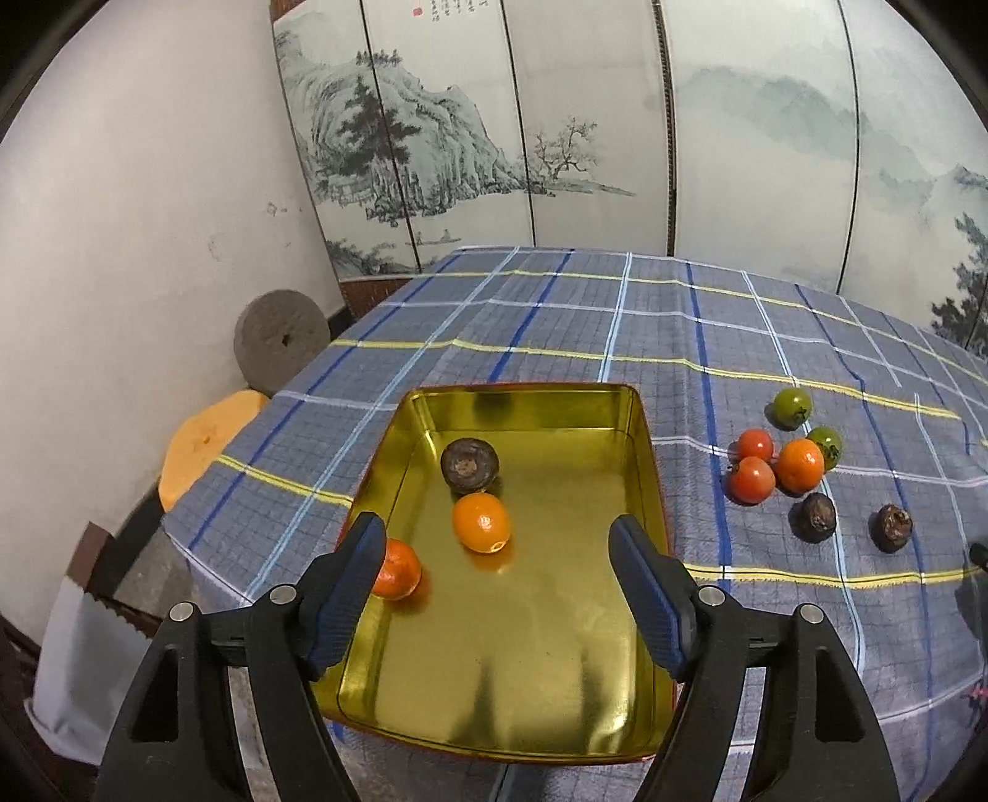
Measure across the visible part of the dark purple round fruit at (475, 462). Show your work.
Actual size ~ 4.0 cm
Edge pixels: (441, 472), (497, 456)
Size in pixels = sqrt((497 - 441)**2 + (472 - 456)**2) = 58 px
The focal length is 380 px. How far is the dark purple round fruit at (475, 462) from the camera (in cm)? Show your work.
Distance = focal length * actual size / size in pixels = 380 * 4.0 / 58 = 26.2 cm
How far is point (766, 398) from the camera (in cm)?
29.3
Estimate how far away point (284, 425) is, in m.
0.357
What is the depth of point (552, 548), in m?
0.228
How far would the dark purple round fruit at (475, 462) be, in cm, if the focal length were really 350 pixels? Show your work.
Distance = focal length * actual size / size in pixels = 350 * 4.0 / 58 = 24.1 cm
